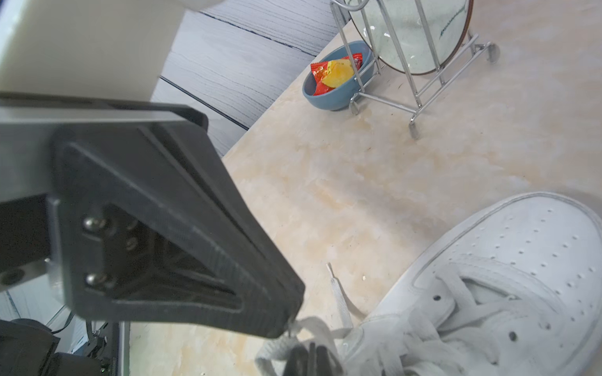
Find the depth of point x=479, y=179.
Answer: Roughly 225 mm
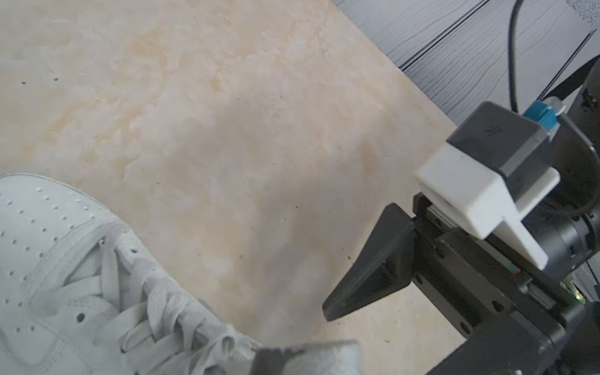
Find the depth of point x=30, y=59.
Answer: Roughly 267 mm
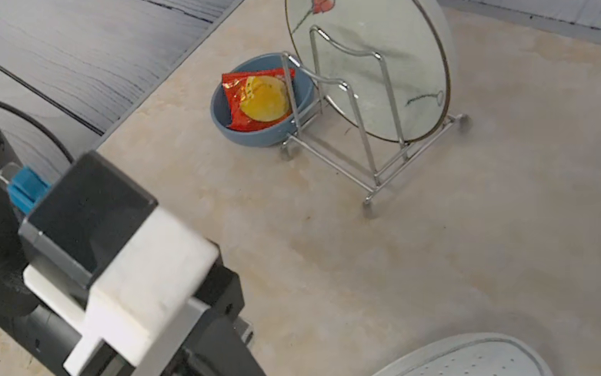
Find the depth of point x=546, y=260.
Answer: Roughly 480 mm
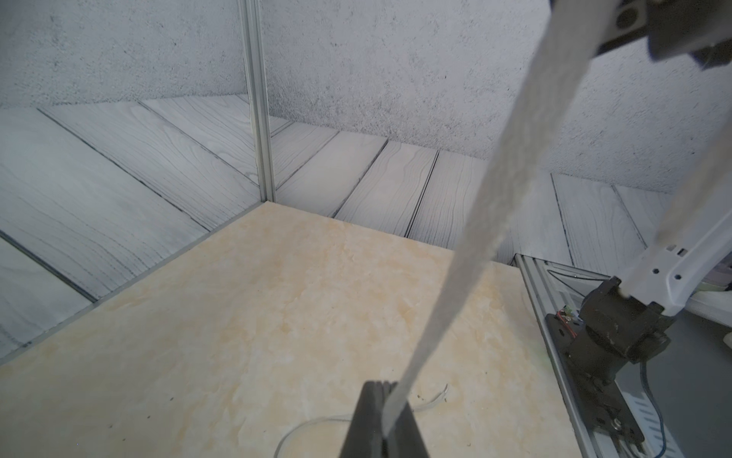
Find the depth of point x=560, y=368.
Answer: Roughly 399 mm
